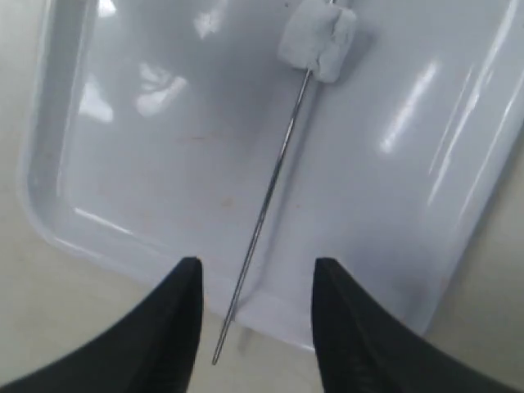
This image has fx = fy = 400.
TCP lateral offset to the tray located at x=164, y=97 = 4.2 cm left
forward distance from the jaw tips along the gripper's axis to the tray located at x=164, y=97 = 8.2 cm
the tray located at x=164, y=97 up/down offset (gripper frame) = 4.3 cm up
